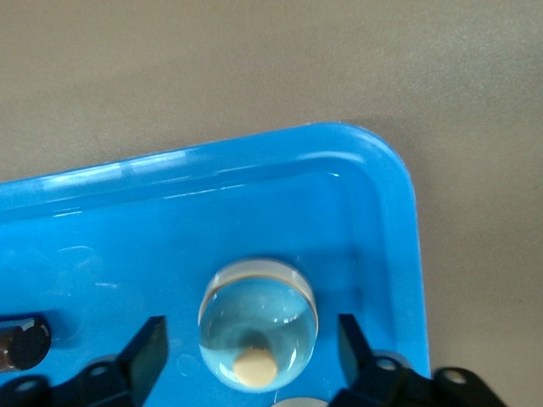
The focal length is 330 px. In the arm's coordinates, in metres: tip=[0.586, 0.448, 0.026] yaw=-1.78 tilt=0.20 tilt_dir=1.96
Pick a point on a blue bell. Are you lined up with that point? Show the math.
Blue bell: pixel (259, 327)
Going straight down, the gripper lands at: (251, 324)
Error right in the image ~ 0.006 m
Error up in the image ~ 0.005 m
Image right, in the arm's axes = (cos(yaw), sin(yaw)) = (cos(-1.78), sin(-1.78)) = (-0.208, -0.978)
Image up, in the arm's axes = (-sin(yaw), cos(yaw)) = (0.978, -0.208)
Move = error right * image right + error up * image up = 0.006 * (-0.208, -0.978) + 0.005 * (0.978, -0.208) = (0.004, -0.007) m
Target = tip + move = (0.586, 0.448) + (0.004, -0.007) = (0.590, 0.441) m
Distance to move = sqrt(0.004**2 + (-0.007)**2) = 0.008 m
Lined up (within 0.02 m)? 0.008 < 0.02, so yes
